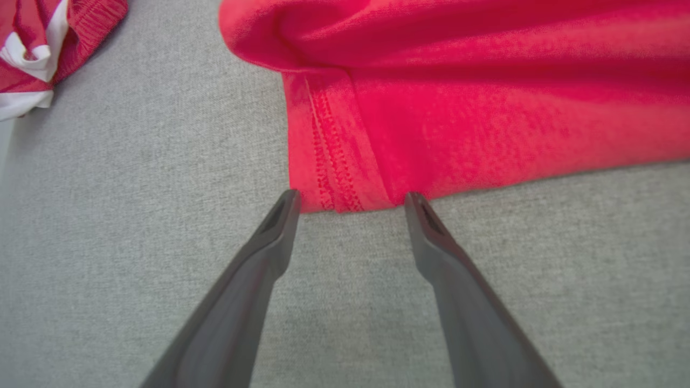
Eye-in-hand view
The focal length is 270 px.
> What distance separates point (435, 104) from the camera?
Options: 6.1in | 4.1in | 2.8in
4.1in
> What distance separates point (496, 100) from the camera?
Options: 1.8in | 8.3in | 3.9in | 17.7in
3.9in
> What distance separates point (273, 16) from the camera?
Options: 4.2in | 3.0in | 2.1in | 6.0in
3.0in
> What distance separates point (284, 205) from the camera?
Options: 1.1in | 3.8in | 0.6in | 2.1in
3.8in
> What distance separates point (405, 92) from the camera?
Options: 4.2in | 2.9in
4.2in
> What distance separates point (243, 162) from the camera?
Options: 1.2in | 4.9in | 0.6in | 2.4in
4.9in
